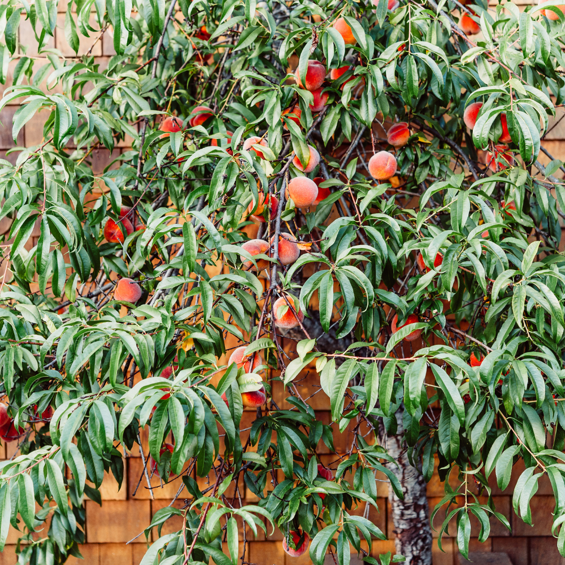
**How wide is the orange peach at pixel [287, 314] where the fingers would close on it?**
7 centimeters

**What is the depth value of the orange peach at pixel [287, 314]?**
137 centimeters

